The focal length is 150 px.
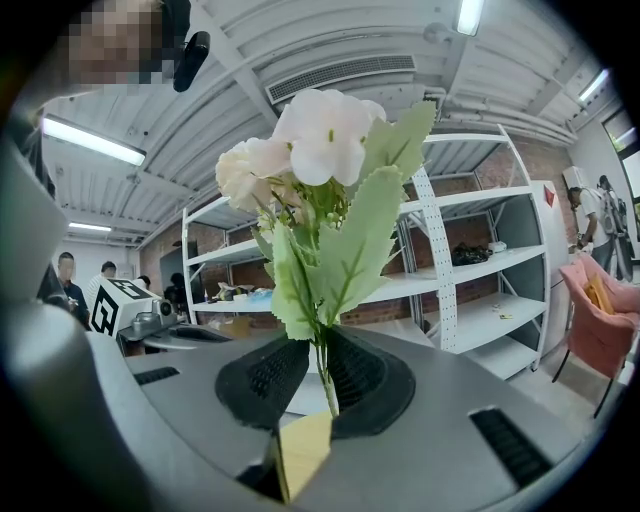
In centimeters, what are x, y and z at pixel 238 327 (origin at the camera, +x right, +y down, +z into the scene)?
(-72.7, 66.0, 117.2)

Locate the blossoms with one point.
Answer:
[318, 139]

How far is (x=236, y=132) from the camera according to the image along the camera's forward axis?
4.551ft

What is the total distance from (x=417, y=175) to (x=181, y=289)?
2.605m

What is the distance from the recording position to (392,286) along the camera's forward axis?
0.754m

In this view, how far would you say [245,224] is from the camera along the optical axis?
171.3cm

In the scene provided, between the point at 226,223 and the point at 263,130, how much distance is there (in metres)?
1.217

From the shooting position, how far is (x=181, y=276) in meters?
1.481

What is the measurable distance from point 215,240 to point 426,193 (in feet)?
8.028

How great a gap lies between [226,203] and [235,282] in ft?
3.469

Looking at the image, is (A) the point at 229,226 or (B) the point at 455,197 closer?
(B) the point at 455,197

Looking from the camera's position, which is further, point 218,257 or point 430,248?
point 430,248

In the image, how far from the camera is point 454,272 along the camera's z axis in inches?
26.86

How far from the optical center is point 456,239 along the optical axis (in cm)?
116.6

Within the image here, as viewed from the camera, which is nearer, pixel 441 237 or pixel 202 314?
pixel 441 237

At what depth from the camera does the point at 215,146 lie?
4.854 feet

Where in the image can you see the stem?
[325, 378]

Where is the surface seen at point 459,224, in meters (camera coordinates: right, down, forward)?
(1.357, -0.282, 1.156)

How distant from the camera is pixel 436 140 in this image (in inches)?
26.88
